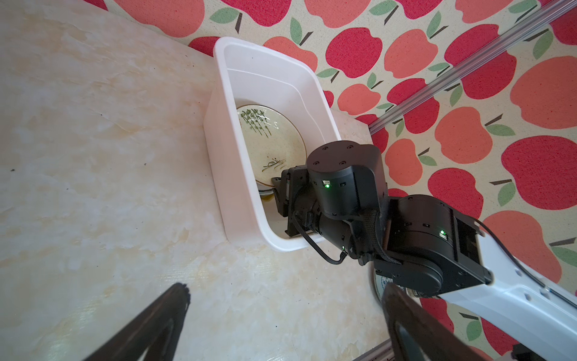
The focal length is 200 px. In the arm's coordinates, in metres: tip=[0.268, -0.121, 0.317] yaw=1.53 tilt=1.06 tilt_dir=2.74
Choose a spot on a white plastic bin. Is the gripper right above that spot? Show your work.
White plastic bin: at (261, 77)
Spot straight below the gripper: (180, 292)
Gap right in the picture ≈ 0.055 m
Gap up in the picture ≈ 0.365 m
Picture right, in the arm's axes = (cos(yaw), sin(yaw)) = (cos(1.53), sin(1.53)) = (0.041, 0.999)
Picture up, in the arm's axes = (-sin(yaw), cos(yaw)) = (-0.999, 0.041)
Move = gap right × picture right + gap up × picture up = 0.055 × (0.041, 0.999) + 0.365 × (-0.999, 0.041) = (-0.362, 0.070) m
Target = tip + move = (0.268, -0.121) + (-0.362, 0.070) = (-0.094, -0.051) m
Distance to move = √((-0.362)² + 0.070²) = 0.369 m
Lined up (within 0.02 m)? 0.369 ≥ 0.02, so no
